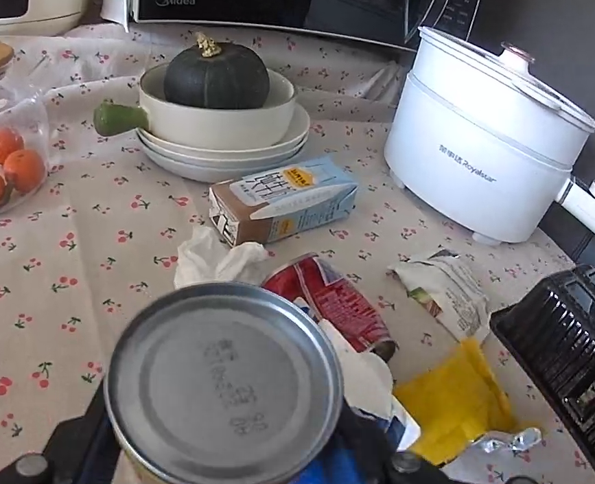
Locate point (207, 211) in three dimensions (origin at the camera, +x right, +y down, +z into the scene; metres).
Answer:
(-0.075, -0.026, 0.349)

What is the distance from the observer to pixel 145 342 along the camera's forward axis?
8.4cm

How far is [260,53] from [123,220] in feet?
0.889

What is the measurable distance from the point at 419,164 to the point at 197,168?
230 millimetres

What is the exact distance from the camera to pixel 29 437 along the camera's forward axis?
6.62 inches

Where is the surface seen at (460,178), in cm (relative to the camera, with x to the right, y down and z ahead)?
(16.6, -6.5, 40.2)

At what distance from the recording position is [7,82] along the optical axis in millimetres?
263

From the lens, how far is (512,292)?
380 millimetres

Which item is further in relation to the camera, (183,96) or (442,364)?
(183,96)

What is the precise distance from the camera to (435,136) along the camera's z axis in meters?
0.405

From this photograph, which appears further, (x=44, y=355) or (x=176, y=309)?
(x=44, y=355)

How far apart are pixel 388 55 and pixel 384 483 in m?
0.594

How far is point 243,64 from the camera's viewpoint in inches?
14.06

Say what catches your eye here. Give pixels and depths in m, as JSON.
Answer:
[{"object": "milk carton", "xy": [282, 196], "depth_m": 0.319}, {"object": "white wrapper", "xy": [447, 292], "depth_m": 0.317}, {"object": "dark squash", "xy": [218, 79], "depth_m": 0.346}, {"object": "yellow wrapper", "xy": [460, 402], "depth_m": 0.229}, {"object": "crushed red can", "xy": [333, 299], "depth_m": 0.268}, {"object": "cherry-print cloth", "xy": [16, 327], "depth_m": 0.213}]

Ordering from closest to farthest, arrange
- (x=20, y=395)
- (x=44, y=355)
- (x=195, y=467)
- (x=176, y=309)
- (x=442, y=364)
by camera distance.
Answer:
(x=195, y=467) < (x=176, y=309) < (x=20, y=395) < (x=44, y=355) < (x=442, y=364)

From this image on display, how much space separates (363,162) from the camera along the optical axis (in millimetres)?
491

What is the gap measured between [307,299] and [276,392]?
0.178 metres

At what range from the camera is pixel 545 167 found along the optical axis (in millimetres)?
372
